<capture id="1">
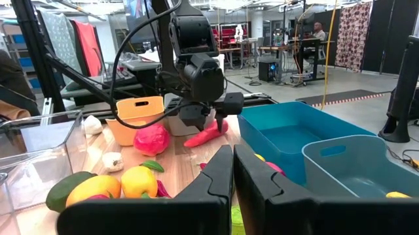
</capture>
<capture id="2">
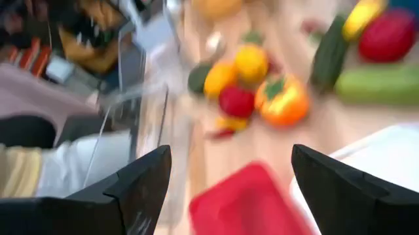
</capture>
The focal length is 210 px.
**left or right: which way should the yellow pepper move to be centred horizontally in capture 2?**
left

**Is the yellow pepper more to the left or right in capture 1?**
left

